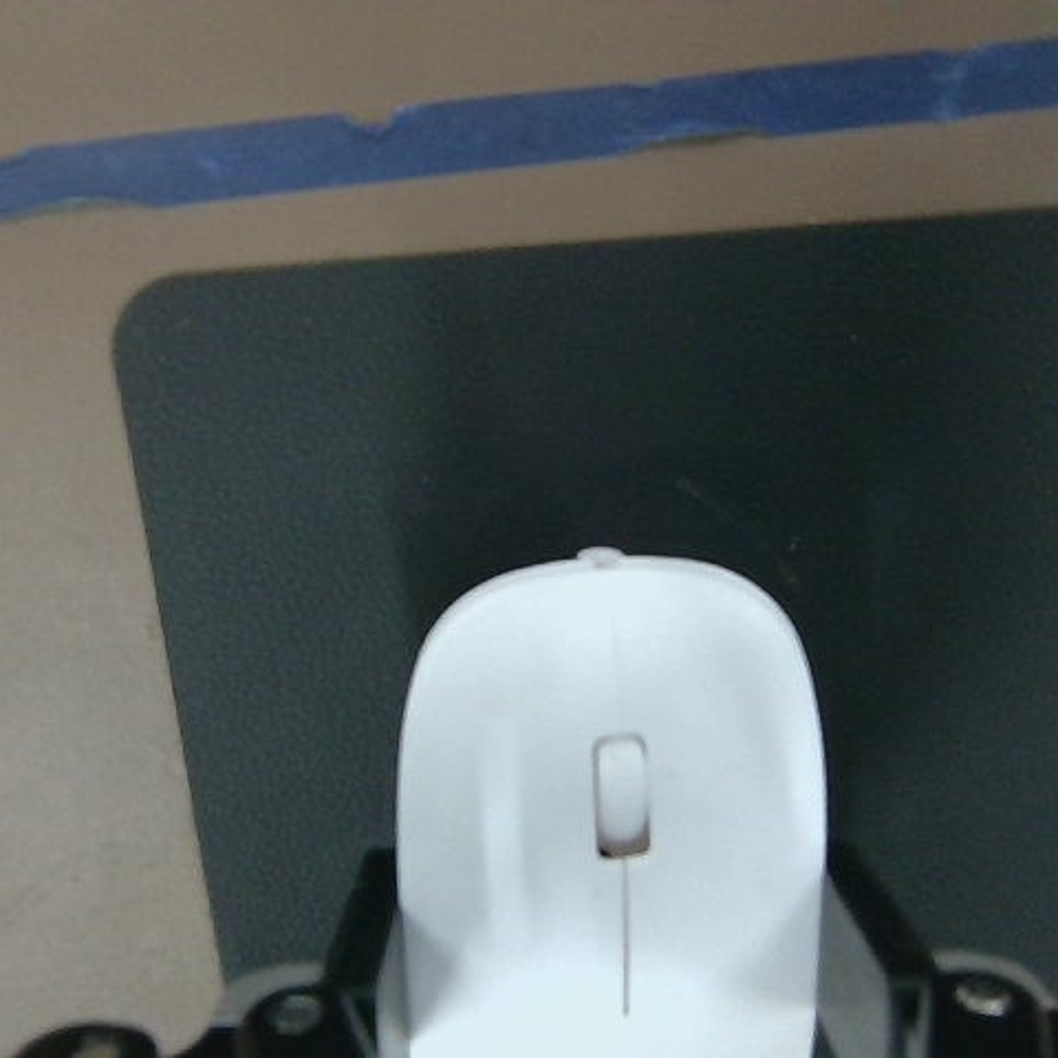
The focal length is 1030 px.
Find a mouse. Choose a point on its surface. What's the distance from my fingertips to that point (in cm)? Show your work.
Where the fingertips would meet: at (606, 898), depth ~ 16.0 cm
Mouse: at (611, 805), depth ~ 13.6 cm
Forward = object depth - fingertip depth = 13.6 - 16.0 = -2.4 cm
Right of the fingertips ~ -0.1 cm
Down from the fingertips ~ -2.1 cm
Total distance = sqrt(forward**2 + right**2 + down**2) = sqrt((-2.4)**2 + (-0.1)**2 + (-2.1)**2) = 3.2 cm
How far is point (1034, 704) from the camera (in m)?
0.18
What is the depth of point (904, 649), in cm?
17.2
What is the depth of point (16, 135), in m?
0.14
